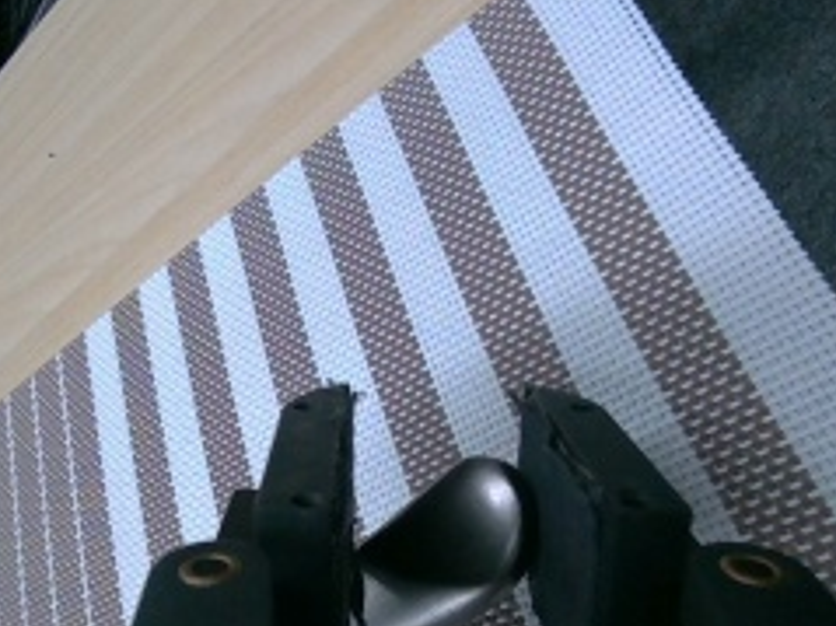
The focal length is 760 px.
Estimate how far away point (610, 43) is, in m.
0.13
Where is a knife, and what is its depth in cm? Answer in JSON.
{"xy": [442, 550], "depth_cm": 9.3}
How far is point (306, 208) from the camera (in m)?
0.17
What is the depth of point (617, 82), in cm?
12.9
